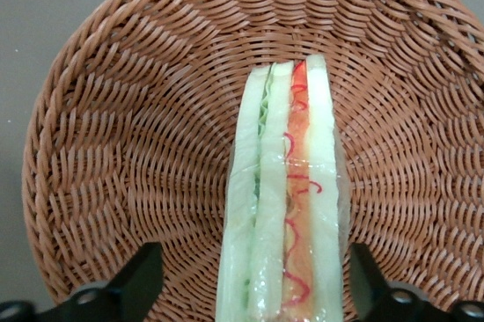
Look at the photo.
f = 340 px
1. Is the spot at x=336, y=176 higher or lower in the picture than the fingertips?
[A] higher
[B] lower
[A]
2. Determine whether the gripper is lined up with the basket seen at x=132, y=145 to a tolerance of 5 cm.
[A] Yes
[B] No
[B]
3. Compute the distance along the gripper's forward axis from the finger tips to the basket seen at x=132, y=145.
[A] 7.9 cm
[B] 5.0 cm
[A]
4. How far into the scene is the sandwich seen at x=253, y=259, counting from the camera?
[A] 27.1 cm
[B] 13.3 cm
[B]
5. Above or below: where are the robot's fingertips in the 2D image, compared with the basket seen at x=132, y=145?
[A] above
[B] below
[B]
